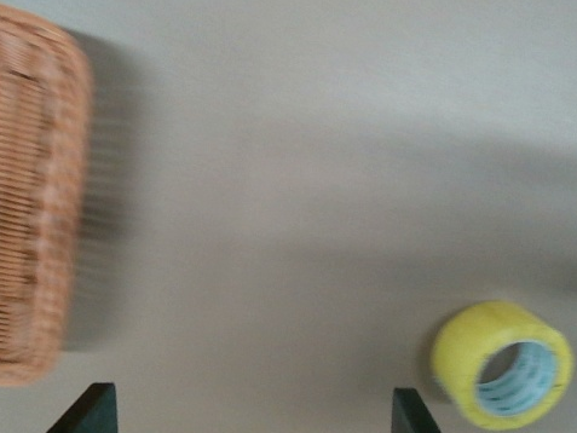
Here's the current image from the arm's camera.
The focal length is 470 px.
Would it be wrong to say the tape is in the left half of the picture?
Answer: yes
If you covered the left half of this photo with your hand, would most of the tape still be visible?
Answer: yes
